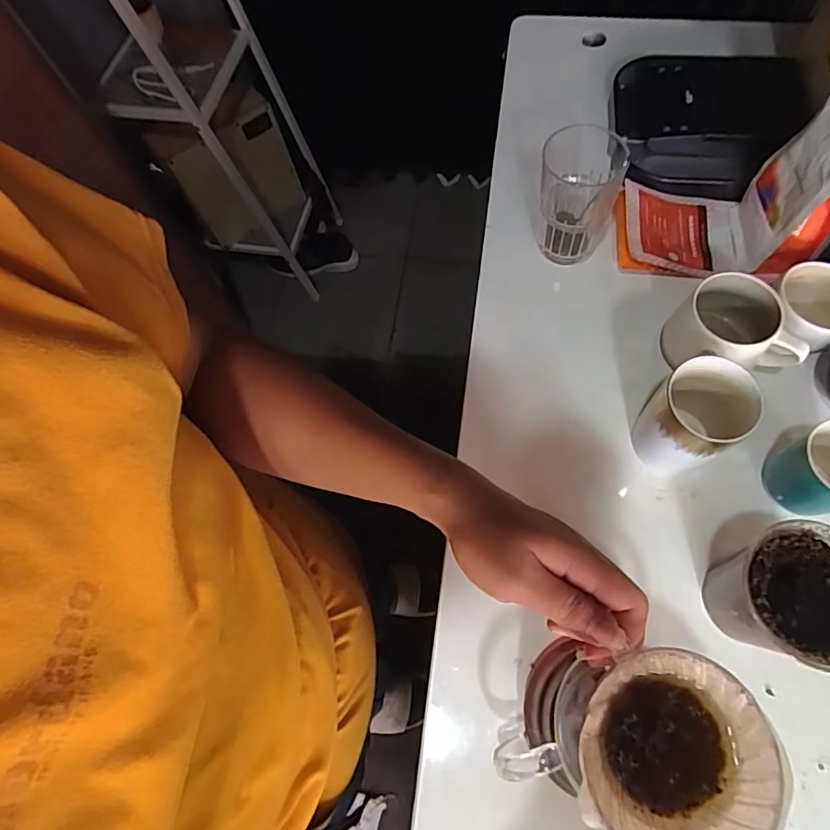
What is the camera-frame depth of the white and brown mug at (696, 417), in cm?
43.2
